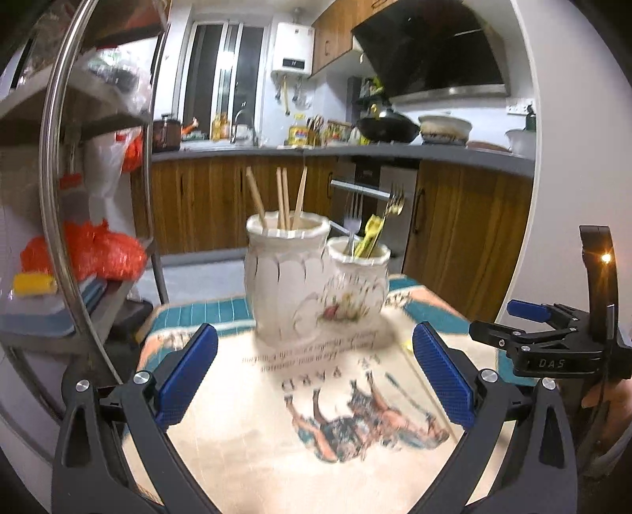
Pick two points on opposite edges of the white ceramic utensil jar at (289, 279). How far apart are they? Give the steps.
Actual size: about 8.1 cm
Opposite edges: (245, 279), (326, 279)
Size in the image = 326 - 245 = 81 px
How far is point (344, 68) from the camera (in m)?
1.474
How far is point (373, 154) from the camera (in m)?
0.863
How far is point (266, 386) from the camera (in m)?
0.205
